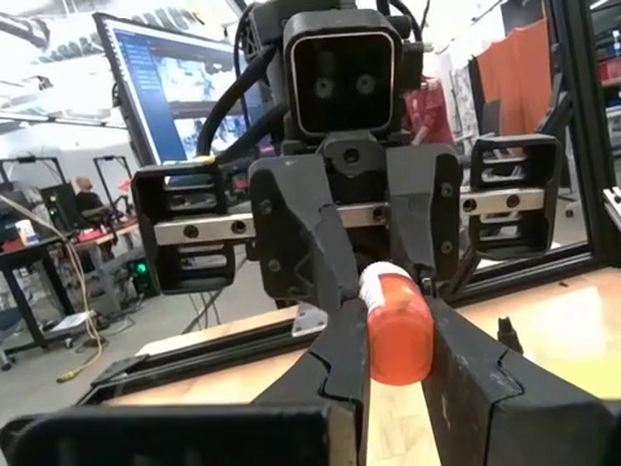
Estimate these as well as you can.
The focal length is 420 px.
Is pixel column 183, row 273 farther from the camera than pixel column 355, row 387?
yes
What is the range offset of pixel column 505, row 48 behind pixel column 567, row 102?
3.13 meters
How far off is pixel column 4, row 284 from whoever took this picture?
4.46 meters
what is distance between pixel column 4, row 284 and pixel column 505, row 48
5.35 meters
distance from camera to pixel column 65, row 236?
4.49 meters
Need depth of pixel column 65, row 82 from the camera.
4.94 meters
Could you tell me how far apart pixel column 65, row 236 and pixel column 567, row 102 really are?
4.89 meters
Distance between pixel column 65, row 82 and pixel column 355, row 387 please
5.85 meters
